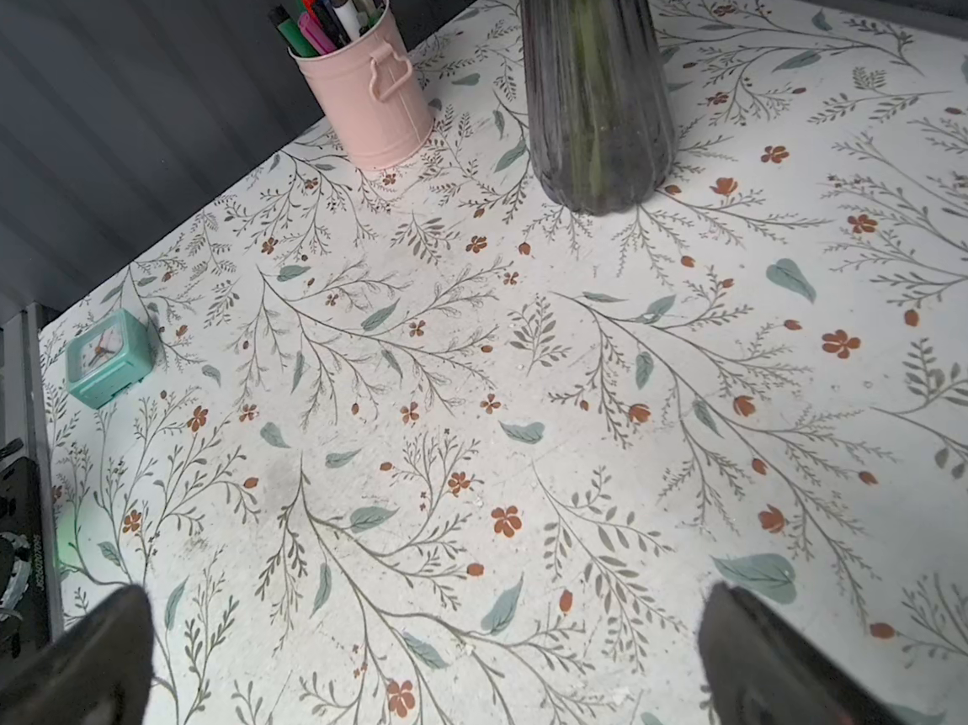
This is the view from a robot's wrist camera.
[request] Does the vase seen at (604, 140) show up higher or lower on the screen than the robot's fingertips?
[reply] In the image, the vase seen at (604, 140) appears higher than the robot's fingertips.
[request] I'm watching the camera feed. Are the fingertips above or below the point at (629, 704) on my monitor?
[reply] The fingertips appear above the point at (629, 704) in the picture.
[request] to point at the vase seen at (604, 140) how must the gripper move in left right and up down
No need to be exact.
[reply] Jog 10 cm to the right and 1 cm up.
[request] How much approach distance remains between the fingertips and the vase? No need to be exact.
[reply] 30 cm more.
